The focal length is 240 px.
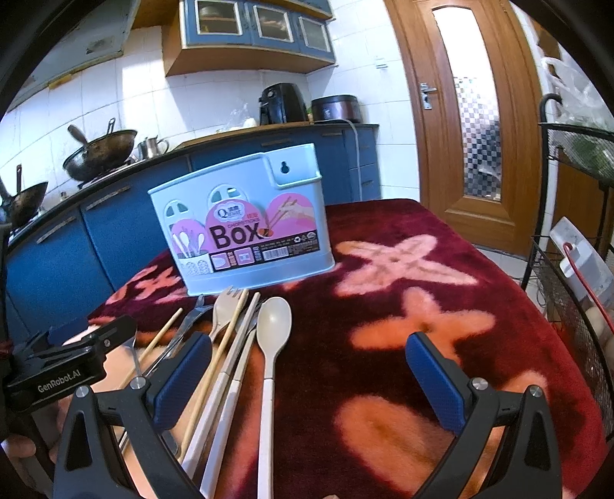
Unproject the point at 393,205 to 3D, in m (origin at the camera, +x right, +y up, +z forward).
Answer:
(0.172, 0.122, 0.439)

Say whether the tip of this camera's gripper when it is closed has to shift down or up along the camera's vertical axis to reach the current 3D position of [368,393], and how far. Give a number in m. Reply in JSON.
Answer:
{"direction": "down", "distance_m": 0.037}

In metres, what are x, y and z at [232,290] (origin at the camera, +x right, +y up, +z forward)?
(-0.082, -0.026, 0.247)

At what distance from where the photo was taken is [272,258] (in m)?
0.250

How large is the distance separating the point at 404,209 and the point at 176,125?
3.893 ft

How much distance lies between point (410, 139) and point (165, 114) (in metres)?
1.434

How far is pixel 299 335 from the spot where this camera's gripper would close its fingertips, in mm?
47

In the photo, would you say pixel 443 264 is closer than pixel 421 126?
Yes

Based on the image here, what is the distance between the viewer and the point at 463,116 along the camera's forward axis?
928mm

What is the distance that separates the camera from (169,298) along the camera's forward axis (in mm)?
263

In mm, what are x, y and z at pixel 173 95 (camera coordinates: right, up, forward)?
(-711, 905, 841)

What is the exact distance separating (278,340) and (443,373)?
0.116 meters

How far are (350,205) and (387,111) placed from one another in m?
1.233

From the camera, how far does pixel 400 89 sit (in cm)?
108.1

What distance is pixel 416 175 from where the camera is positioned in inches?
52.89

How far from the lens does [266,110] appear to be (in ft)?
3.400

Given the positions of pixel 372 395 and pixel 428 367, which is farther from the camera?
pixel 372 395

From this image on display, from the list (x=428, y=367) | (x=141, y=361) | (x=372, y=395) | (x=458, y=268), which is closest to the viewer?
(x=428, y=367)

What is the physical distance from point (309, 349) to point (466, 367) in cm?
10.9

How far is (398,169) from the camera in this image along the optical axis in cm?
140.3

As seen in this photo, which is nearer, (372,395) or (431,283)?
(372,395)

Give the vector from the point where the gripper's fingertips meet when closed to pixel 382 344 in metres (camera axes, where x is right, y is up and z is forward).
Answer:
(0.049, -0.017, 0.019)

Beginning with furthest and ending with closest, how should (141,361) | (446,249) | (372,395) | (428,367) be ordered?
(446,249) → (141,361) → (372,395) → (428,367)

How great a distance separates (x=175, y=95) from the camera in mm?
854

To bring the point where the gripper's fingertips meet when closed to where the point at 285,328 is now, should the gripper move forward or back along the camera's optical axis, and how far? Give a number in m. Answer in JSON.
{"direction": "forward", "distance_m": 0.043}

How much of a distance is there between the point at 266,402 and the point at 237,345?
60 millimetres

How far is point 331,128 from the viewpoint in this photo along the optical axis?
41.35 inches
